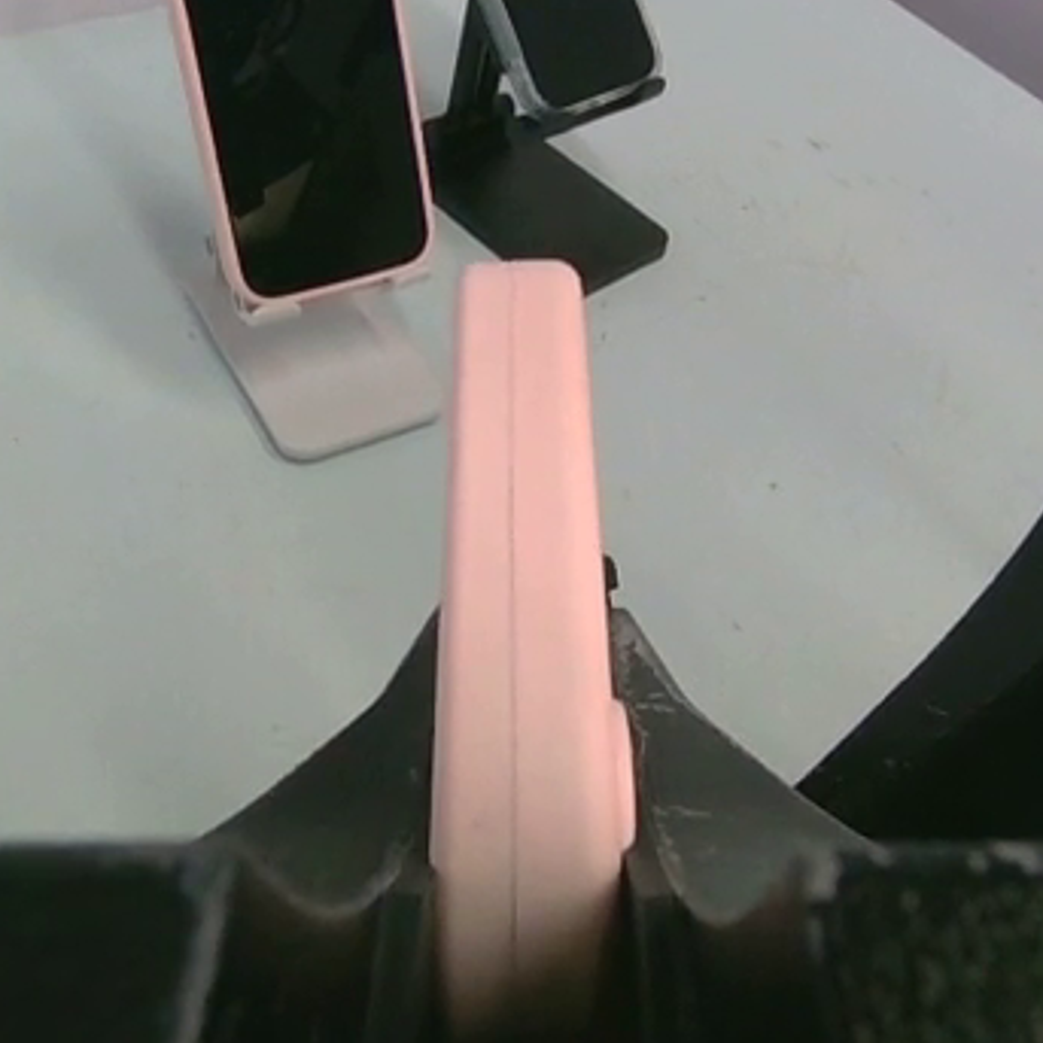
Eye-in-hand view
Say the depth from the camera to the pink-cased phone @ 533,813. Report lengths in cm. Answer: 8.0 cm
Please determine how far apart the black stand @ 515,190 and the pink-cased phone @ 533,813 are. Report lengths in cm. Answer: 48.4 cm
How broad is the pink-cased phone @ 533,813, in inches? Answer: 0.5 in
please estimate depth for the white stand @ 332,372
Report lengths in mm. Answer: 446 mm
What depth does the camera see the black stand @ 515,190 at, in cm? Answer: 54.1 cm
